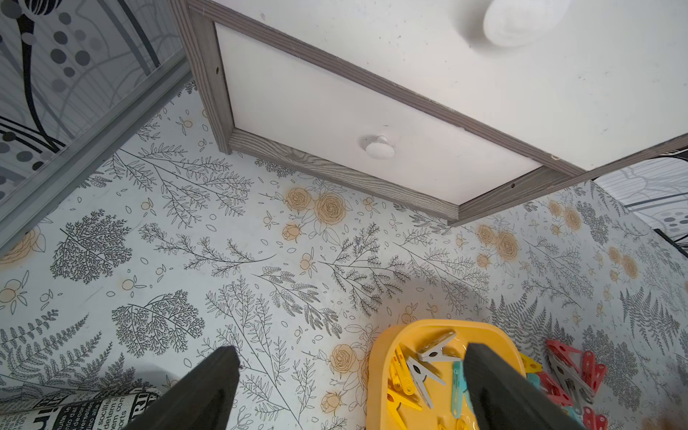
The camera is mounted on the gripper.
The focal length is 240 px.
> Distance between the point at (187, 192) and the point at (366, 260) please
Use centimeters. A rough figure will do.
21
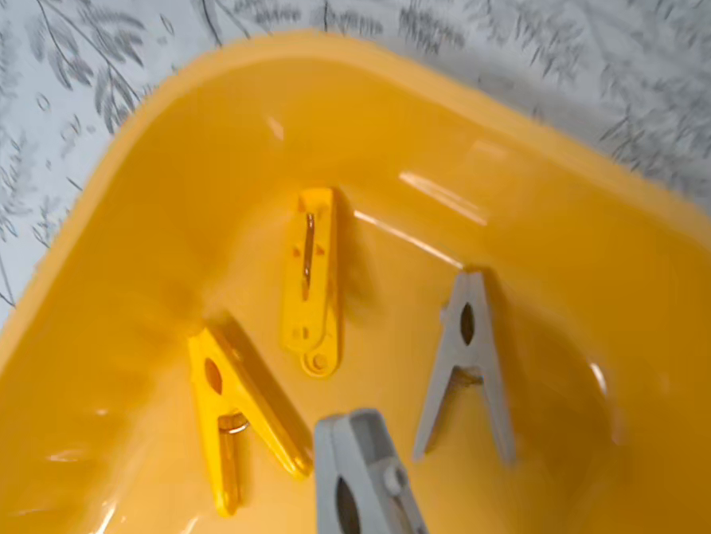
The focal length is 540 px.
> Distance between the point at (283, 313) and the point at (343, 491) please
Use centimeters. A rough figure will do.
9
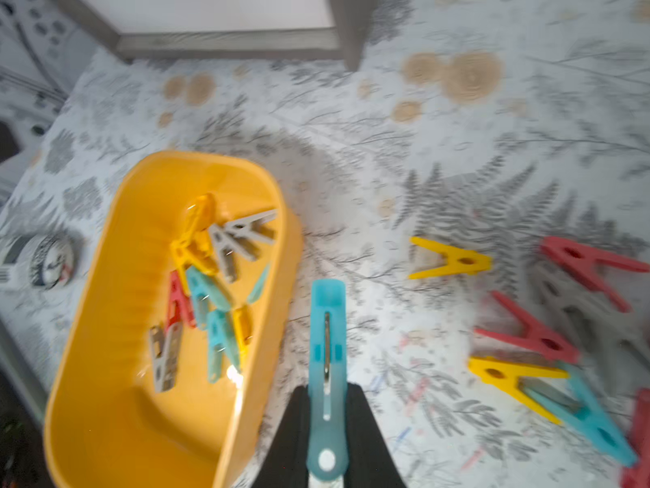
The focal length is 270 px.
> Distance between the point at (530, 205) and the point at (116, 120) please
Use centimeters. A rough figure will do.
47
